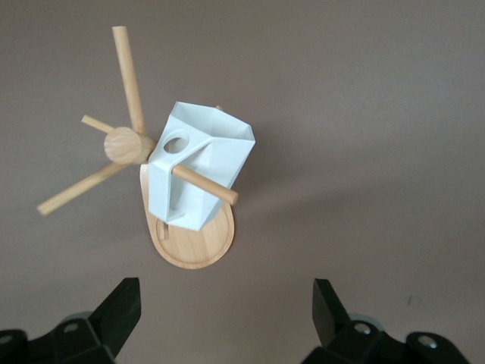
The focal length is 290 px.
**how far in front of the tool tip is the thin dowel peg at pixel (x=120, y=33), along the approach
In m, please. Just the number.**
0.07

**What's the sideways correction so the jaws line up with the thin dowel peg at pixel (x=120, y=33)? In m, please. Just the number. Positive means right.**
-0.08

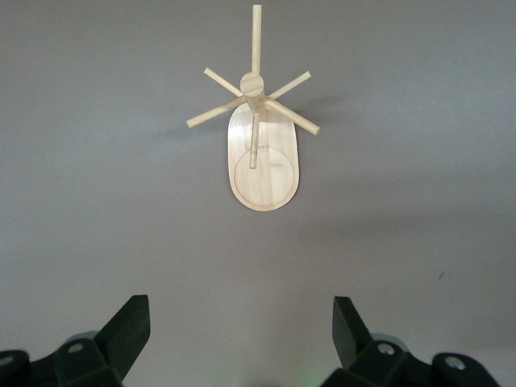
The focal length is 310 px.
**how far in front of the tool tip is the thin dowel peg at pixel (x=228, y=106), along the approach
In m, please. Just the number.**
0.22

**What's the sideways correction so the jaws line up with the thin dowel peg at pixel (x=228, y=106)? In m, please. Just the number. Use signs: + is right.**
-0.03

